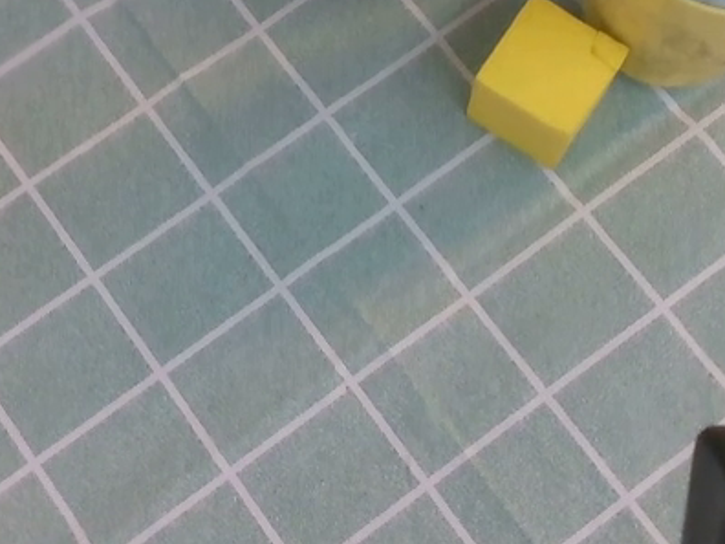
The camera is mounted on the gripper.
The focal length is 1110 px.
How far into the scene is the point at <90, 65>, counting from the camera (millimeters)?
The depth is 380mm.
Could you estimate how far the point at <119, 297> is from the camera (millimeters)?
364mm.
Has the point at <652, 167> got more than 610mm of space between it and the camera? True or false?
False
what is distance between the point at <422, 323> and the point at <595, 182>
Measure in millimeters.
That's roughly 75mm.
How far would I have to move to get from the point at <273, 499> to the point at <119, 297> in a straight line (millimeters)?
82mm
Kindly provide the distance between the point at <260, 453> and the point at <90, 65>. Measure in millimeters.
It comes to 145mm.
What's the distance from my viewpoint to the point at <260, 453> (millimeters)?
That's 352mm.
